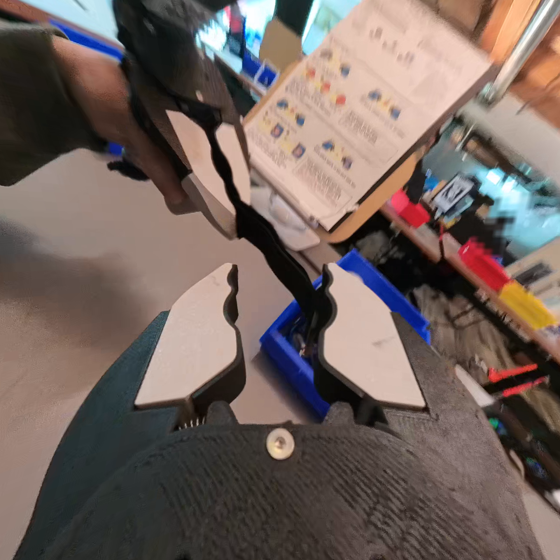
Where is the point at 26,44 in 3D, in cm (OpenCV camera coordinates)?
(-17.3, -16.1, 16.0)

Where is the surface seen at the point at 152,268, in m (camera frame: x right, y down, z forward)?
(-0.175, -0.016, 0.321)

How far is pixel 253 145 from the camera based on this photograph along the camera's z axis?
1.624 feet

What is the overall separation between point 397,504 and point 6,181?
1.098 ft

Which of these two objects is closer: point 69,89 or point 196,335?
point 196,335

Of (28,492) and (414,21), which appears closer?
(28,492)

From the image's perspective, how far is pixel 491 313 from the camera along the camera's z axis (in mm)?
1492

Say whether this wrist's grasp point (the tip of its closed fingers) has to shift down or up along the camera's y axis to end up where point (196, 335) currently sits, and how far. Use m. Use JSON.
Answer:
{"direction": "down", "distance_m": 0.027}

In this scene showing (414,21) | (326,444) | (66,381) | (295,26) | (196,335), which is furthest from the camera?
(295,26)

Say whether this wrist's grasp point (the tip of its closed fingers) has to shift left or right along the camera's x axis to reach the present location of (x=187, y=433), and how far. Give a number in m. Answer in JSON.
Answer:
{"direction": "left", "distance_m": 0.020}

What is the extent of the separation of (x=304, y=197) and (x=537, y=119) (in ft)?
24.593

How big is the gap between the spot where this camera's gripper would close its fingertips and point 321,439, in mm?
103

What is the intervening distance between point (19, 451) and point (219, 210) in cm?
22.3

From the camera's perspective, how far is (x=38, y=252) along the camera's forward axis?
25.5 centimetres

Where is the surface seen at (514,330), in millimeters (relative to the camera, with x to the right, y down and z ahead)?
(1449, 311, 1453)

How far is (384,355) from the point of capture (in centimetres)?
7.4

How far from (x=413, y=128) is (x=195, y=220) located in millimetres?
451

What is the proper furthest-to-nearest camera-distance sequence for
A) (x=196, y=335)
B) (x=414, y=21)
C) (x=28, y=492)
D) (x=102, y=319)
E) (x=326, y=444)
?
(x=414, y=21) > (x=102, y=319) > (x=28, y=492) > (x=196, y=335) > (x=326, y=444)

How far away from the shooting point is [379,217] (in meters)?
1.714

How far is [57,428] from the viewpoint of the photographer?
0.603 feet

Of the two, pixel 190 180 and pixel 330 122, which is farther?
pixel 330 122

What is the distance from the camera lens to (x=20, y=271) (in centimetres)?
23.5

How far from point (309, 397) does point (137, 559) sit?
0.939 feet

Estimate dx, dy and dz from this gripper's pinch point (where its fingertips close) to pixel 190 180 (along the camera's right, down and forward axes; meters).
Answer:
(-0.062, -0.061, 0.017)

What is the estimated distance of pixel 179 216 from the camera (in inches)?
16.44

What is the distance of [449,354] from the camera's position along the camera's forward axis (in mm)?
2451

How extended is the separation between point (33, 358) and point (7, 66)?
0.218m
